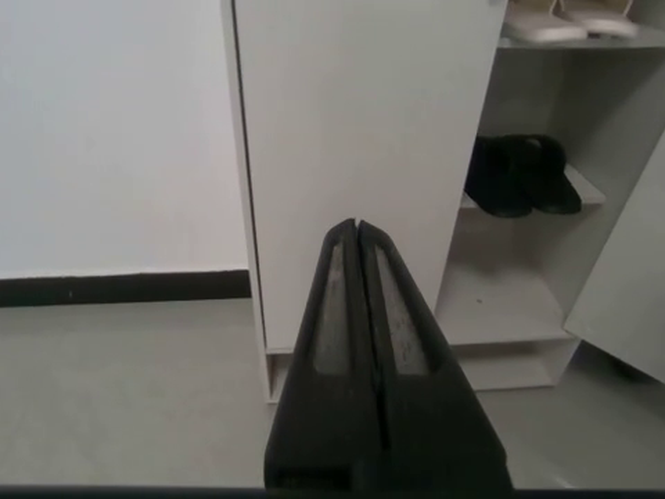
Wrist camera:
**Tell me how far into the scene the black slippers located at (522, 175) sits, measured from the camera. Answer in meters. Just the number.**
0.636

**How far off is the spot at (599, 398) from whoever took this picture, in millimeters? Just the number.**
779

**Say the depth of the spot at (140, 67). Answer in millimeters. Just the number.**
633

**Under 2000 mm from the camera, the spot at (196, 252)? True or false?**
true

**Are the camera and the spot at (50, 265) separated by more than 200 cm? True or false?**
false

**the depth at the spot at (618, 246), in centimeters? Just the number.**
58.4

